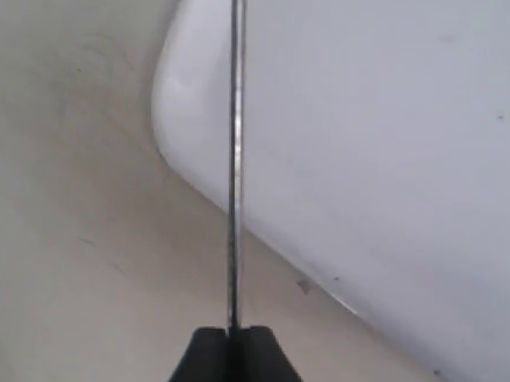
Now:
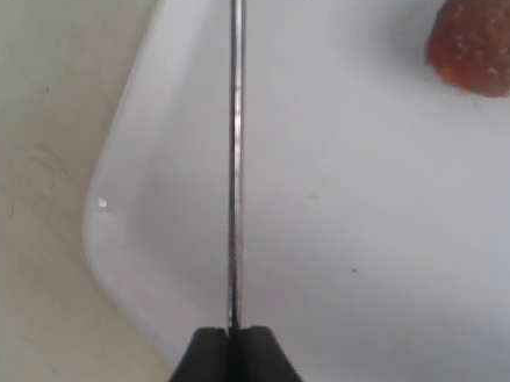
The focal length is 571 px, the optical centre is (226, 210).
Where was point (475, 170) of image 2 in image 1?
out of view
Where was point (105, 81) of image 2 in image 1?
out of view
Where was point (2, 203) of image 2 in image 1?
[50, 99]
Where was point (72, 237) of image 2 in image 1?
[136, 124]
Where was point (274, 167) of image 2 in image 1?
[398, 8]
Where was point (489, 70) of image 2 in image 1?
out of view
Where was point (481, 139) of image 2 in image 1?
out of view
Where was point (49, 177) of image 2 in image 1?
[105, 63]
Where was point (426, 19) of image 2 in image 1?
out of view
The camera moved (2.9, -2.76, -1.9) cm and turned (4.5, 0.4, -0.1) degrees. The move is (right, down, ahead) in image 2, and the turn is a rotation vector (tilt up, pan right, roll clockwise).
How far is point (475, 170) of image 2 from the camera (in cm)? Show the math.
In image 1: out of view, so can't triangulate
Depth by eye: about 13.3 cm
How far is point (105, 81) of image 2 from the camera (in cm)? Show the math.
In image 1: out of view, so can't triangulate
Depth by eye: about 24.3 cm
